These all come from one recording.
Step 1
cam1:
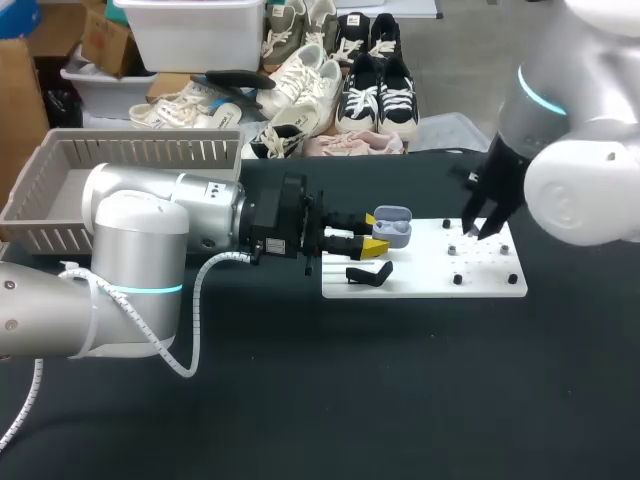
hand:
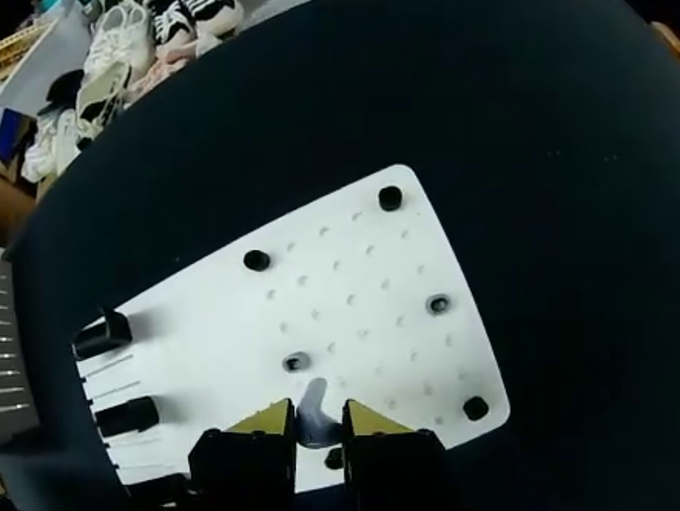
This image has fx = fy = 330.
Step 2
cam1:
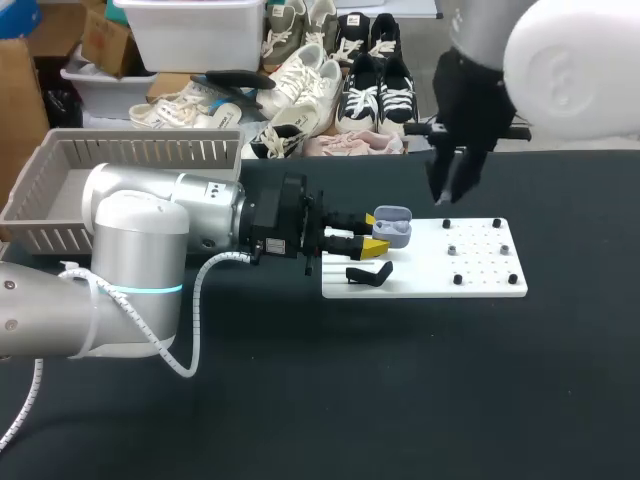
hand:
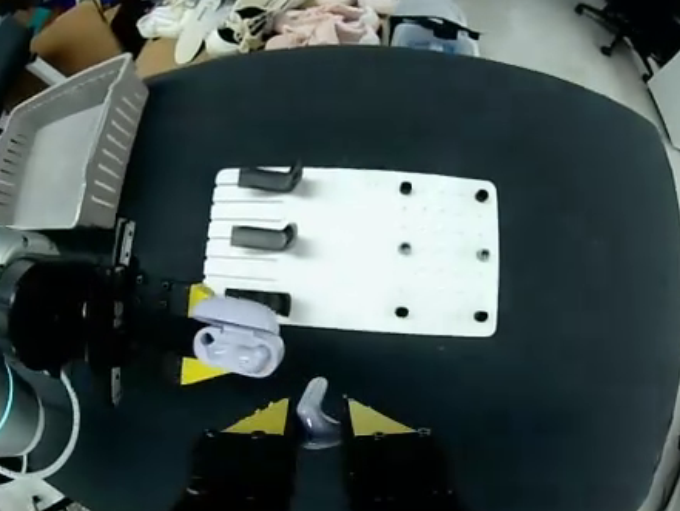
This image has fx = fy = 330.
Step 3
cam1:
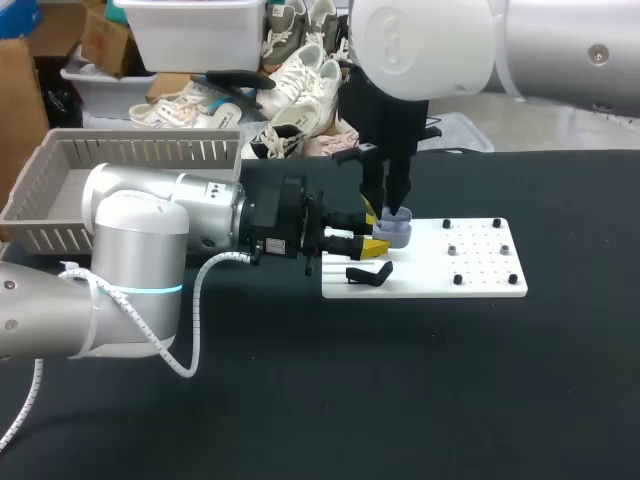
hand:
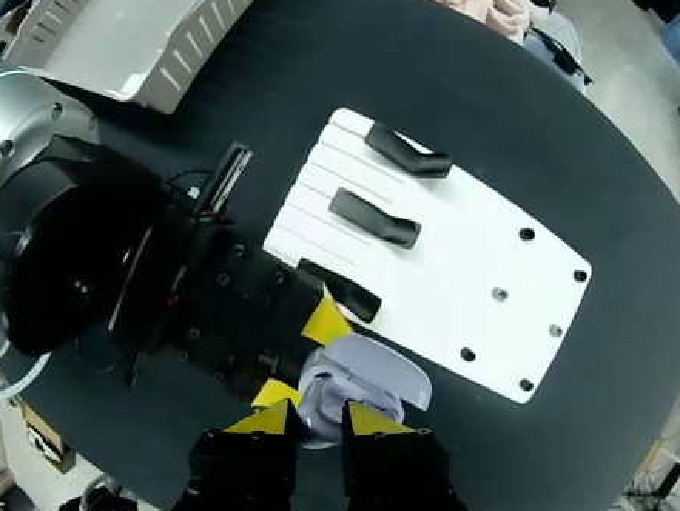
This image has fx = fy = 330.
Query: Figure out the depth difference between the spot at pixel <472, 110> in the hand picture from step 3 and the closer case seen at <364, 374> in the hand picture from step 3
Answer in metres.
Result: 0.159 metres
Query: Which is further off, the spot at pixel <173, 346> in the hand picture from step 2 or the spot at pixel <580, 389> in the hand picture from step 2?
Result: the spot at pixel <580, 389> in the hand picture from step 2
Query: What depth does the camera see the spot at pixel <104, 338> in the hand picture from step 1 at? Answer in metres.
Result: 0.174 metres
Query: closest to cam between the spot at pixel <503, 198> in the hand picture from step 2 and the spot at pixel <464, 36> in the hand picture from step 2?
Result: the spot at pixel <503, 198> in the hand picture from step 2
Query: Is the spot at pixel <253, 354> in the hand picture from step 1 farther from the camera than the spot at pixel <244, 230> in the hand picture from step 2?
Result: no
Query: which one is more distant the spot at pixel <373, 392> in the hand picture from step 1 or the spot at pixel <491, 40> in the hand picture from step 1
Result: the spot at pixel <491, 40> in the hand picture from step 1
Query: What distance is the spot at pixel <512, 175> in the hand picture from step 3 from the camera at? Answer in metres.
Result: 0.272 metres
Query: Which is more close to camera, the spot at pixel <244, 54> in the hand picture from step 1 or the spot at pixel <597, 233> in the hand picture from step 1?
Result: the spot at pixel <597, 233> in the hand picture from step 1
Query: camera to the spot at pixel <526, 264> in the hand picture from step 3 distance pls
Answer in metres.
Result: 0.265 metres
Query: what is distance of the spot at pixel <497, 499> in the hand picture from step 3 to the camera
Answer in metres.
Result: 0.280 metres
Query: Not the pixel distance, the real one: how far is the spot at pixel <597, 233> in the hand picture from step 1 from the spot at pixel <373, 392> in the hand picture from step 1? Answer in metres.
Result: 0.170 metres
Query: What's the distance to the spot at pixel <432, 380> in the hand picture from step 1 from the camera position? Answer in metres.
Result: 0.158 metres
